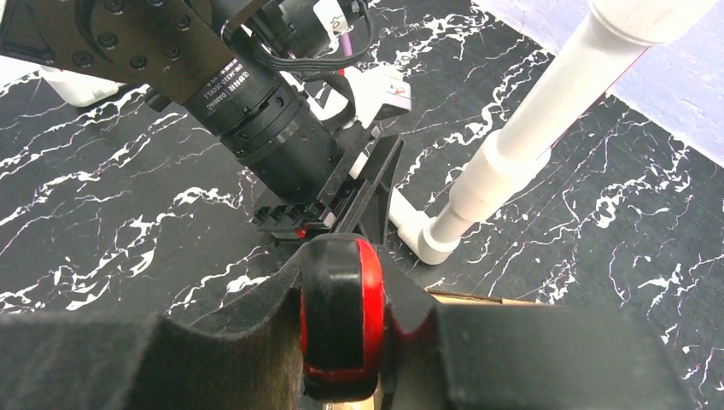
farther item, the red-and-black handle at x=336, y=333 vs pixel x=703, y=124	pixel x=703, y=124
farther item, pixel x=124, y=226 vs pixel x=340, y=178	pixel x=124, y=226
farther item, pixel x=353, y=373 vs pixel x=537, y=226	pixel x=537, y=226
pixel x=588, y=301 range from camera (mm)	361
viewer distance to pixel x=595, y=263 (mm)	380
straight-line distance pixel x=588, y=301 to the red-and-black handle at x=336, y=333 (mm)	358
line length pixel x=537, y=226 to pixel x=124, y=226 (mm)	413
